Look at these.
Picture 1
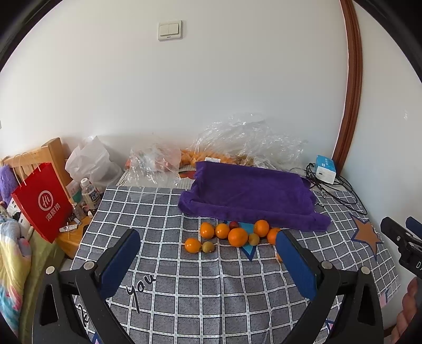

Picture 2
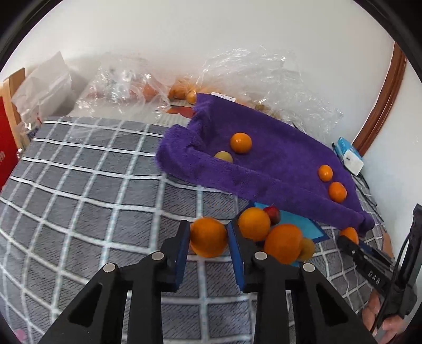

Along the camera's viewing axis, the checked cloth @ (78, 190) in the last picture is 5.3 inches out.
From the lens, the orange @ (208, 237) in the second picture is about 4.3 inches away.
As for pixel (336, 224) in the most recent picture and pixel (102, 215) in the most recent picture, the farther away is pixel (336, 224) in the most recent picture.
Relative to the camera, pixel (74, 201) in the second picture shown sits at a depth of 4.9 inches.
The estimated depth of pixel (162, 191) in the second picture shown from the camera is 6.4 inches.
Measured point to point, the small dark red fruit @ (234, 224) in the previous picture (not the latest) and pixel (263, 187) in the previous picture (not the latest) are 7.7 inches apart.
